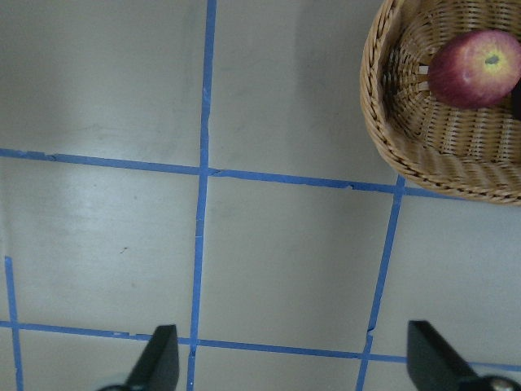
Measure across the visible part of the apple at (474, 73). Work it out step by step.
True span ≈ 7.0 cm
Endpoints: (474, 31), (474, 108)
Span in pixels = 108 - 31 = 77 px
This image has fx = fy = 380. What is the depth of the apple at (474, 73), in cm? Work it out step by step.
Depth = focal length × true span / span in pixels = 380 × 7.0 / 77 = 34.5 cm
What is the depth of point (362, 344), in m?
0.51
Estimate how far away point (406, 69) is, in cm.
41.1
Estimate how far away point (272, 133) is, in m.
0.44
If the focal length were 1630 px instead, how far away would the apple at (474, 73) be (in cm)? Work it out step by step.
Depth = focal length × true span / span in pixels = 1630 × 7.0 / 77 = 148.2 cm
